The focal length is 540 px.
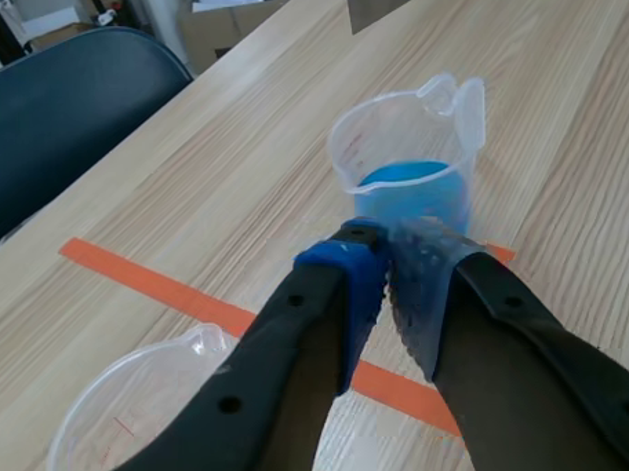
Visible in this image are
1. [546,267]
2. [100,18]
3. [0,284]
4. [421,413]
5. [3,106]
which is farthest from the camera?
[100,18]

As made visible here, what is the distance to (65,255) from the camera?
1.488ft

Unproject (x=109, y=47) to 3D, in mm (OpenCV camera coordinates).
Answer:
(-224, -207, 607)

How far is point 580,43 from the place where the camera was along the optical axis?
0.507 m

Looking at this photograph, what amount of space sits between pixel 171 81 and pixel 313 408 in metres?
0.610

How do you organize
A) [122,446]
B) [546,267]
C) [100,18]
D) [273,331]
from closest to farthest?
[273,331]
[122,446]
[546,267]
[100,18]

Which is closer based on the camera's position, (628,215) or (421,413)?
(421,413)

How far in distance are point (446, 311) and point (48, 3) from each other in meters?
2.451

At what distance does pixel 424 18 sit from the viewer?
60.7 cm

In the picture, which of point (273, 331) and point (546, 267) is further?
point (546, 267)

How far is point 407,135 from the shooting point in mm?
372

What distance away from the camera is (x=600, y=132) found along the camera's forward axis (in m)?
0.415

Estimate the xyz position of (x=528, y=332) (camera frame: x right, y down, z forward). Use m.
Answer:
(0.029, 0.013, 0.072)

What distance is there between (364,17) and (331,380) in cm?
23.7

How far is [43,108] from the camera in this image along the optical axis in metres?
0.582

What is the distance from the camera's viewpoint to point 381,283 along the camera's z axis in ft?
0.358

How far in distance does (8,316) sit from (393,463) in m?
0.314

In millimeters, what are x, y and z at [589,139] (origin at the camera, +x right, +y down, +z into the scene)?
(213, -75, 412)

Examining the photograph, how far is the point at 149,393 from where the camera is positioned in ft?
0.844

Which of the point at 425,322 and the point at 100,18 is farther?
the point at 100,18

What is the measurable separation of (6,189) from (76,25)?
1733 mm

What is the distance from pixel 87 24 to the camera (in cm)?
201.3

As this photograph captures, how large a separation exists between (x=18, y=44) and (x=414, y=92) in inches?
69.86
